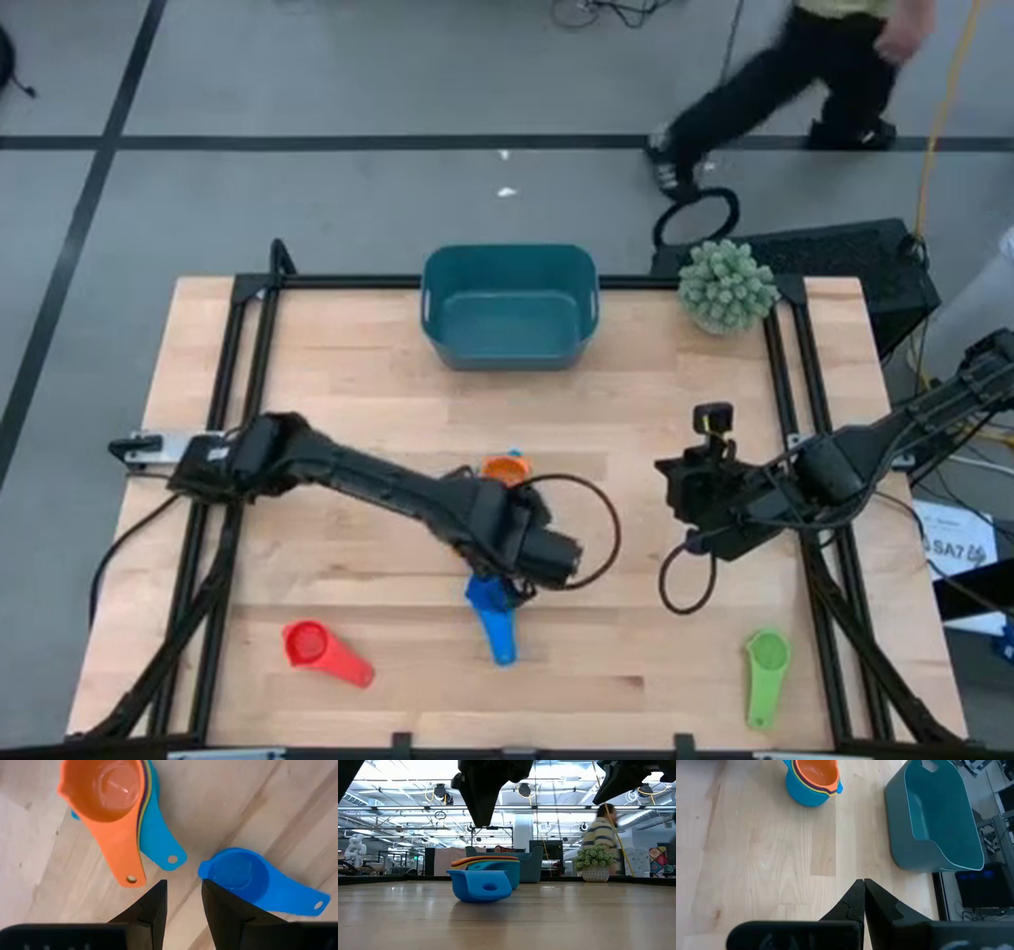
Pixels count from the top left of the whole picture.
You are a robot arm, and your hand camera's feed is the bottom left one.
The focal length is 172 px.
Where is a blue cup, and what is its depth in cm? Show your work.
Pixel: (240, 873)
Opposite edges: (212, 857), (321, 912)
Apparent span = √((321 - 212)² + (912 - 857)²) = 122 px
Real span ≈ 13.2 cm
Depth = focal length × real span / apparent span = 172 × 13.2 / 122 = 18.6 cm
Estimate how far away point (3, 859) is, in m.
0.250
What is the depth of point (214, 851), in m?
0.200
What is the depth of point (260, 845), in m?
0.190
